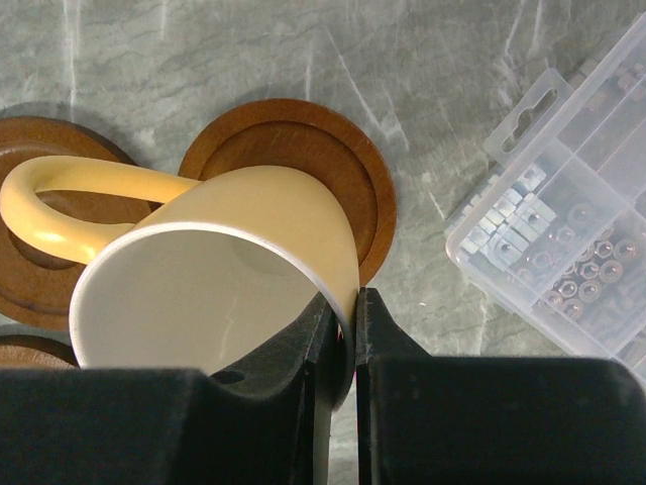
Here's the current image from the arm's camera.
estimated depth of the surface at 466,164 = 0.216 m
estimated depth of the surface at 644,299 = 0.188 m
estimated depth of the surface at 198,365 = 0.165 m
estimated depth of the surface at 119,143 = 0.227 m
